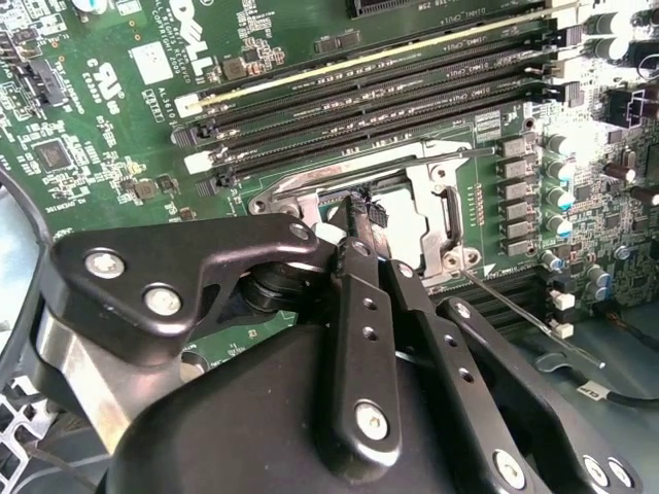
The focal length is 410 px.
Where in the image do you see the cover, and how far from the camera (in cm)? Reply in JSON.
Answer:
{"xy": [308, 182], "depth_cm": 18.0}

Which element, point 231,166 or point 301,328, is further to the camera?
point 231,166

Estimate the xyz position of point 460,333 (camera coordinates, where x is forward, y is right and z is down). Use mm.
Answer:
(103, 34, 23)

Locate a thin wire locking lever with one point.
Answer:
[532, 321]

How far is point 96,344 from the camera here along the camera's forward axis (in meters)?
0.072

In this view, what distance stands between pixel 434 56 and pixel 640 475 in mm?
191

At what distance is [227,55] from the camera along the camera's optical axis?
0.156 m

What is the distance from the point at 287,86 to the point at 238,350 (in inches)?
5.39

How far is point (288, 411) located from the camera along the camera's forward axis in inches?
2.72

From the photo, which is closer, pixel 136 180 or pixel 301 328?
pixel 301 328

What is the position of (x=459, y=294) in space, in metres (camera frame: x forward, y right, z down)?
(0.217, 0.070, 0.027)

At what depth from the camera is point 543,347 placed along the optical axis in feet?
0.752

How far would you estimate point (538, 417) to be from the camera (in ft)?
0.305

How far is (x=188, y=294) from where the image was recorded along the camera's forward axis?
77 mm

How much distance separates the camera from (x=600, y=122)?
0.184m

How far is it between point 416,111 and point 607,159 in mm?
99

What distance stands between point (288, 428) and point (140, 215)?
145mm

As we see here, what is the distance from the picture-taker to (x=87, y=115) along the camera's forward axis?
161 millimetres

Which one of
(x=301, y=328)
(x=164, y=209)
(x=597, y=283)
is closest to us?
(x=301, y=328)
